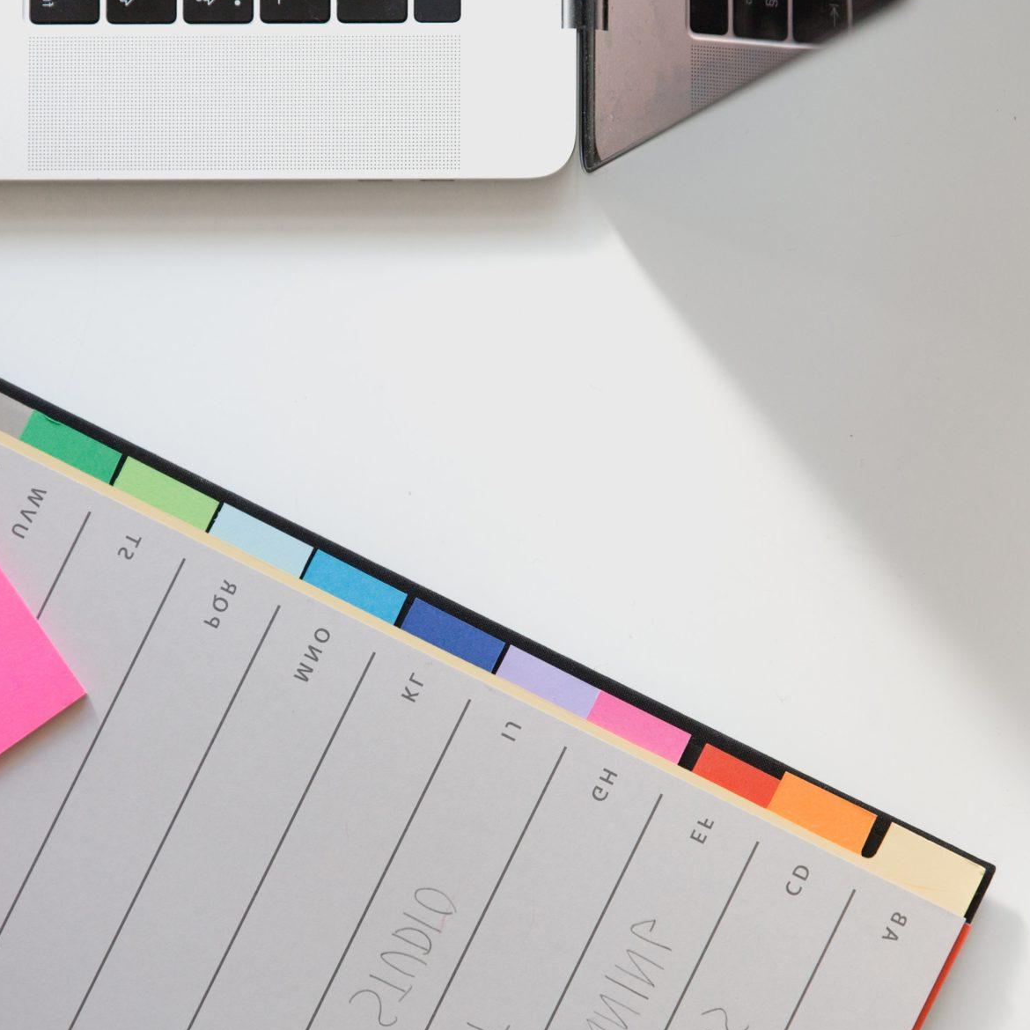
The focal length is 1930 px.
**how long is the laptop speaker grille located at column 245, row 103
Roughly is fine.**
10 cm

**To pick up the laptop speaker grille located at column 245, row 103, how wide is it across? Roughly is fine.**
3 cm

